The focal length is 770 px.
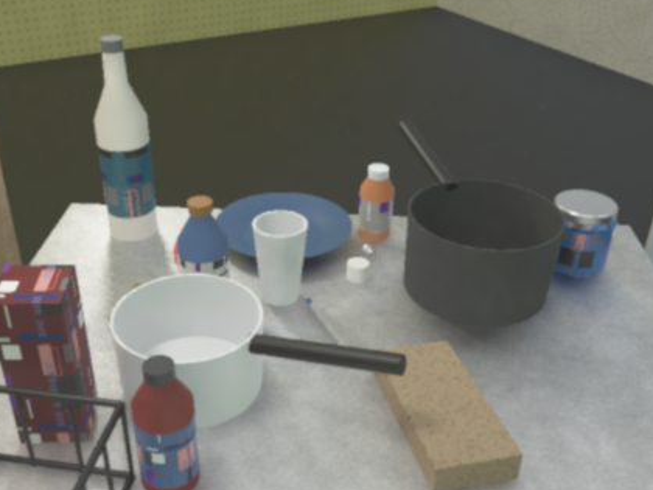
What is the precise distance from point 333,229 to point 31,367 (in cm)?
56.5

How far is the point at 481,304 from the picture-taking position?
98.6cm

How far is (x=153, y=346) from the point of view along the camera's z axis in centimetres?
93.5

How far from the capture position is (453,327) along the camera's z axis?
3.281 ft

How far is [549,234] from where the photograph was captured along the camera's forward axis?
3.496 ft

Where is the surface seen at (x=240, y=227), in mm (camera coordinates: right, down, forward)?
(-136, -27, 1197)

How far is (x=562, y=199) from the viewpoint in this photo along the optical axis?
3.617 ft

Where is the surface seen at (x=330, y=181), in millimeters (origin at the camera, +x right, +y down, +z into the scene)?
(13, -227, 2750)

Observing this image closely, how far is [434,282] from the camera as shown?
0.999 metres

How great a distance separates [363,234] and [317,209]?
0.316 feet

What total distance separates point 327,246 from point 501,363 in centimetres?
32.1

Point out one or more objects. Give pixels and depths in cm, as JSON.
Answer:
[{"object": "pot", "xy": [212, 329], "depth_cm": 94.9}, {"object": "bottle", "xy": [125, 151], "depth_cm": 109.1}, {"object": "cup", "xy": [280, 255], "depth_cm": 97.9}]

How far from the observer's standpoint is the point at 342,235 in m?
1.160

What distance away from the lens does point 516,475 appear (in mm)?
778

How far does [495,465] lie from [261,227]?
43.1 centimetres
